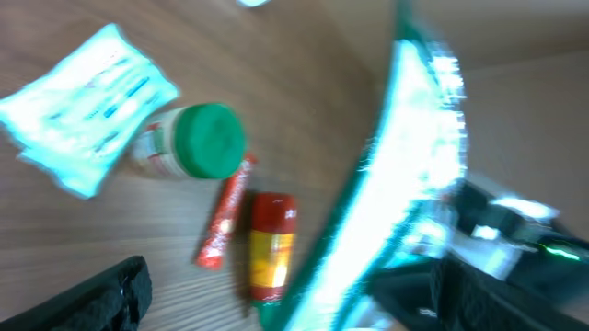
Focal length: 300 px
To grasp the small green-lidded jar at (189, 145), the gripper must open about 2 inches.
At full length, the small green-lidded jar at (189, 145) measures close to 4 inches.
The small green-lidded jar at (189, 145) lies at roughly 9 inches from the camera.
